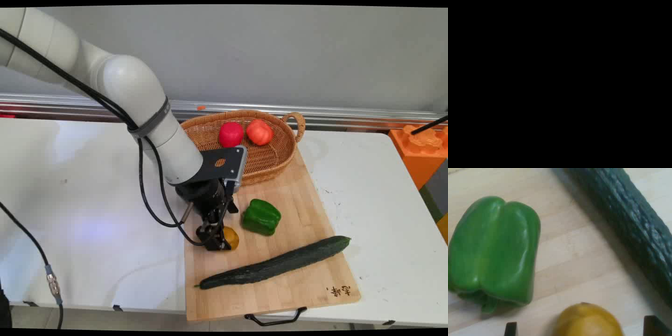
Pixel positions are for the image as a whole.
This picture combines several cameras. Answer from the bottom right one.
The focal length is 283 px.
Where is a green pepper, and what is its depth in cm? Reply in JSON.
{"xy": [493, 252], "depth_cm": 19.6}
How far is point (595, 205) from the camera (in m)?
0.247
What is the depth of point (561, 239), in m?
0.255
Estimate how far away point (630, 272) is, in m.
0.247
